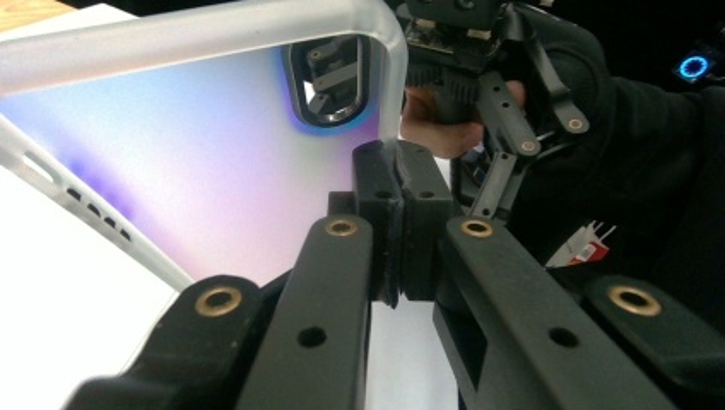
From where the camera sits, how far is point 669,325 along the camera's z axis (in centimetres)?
5.8

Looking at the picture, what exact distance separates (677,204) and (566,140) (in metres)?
0.240

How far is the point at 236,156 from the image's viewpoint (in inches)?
5.10

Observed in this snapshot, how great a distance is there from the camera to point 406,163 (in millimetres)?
104

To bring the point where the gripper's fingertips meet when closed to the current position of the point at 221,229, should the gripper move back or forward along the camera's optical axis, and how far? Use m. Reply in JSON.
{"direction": "forward", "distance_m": 0.055}

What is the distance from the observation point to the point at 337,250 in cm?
7.4

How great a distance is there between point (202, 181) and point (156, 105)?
0.037m

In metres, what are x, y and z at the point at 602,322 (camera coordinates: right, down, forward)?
(0.040, 0.019, 0.061)

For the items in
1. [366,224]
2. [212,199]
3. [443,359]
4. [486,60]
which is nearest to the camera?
[366,224]

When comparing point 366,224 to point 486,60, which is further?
point 486,60

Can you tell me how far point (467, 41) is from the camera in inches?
7.03

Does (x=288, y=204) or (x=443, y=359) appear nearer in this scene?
(x=288, y=204)

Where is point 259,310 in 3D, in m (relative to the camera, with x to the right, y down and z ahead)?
(-0.018, 0.018, 0.063)

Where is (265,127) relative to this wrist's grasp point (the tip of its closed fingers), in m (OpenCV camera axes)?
(-0.037, -0.021, 0.015)

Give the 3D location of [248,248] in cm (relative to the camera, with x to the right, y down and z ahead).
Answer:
(-5.4, 2.1, 17.7)

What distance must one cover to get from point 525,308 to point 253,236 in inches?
5.37

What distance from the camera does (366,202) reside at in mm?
88

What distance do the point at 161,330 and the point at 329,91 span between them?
15.9cm

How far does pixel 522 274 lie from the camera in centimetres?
6.7

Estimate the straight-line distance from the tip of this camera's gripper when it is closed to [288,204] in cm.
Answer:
6.6

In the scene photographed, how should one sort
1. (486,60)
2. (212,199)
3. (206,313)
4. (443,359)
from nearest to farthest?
(206,313) < (212,199) < (486,60) < (443,359)

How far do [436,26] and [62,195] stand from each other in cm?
17.3

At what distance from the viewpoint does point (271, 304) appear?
6.9cm

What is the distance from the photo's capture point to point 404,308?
0.955ft

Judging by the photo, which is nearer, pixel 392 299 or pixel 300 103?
pixel 392 299

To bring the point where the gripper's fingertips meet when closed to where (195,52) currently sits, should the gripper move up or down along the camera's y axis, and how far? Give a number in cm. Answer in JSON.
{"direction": "up", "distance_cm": 2.8}
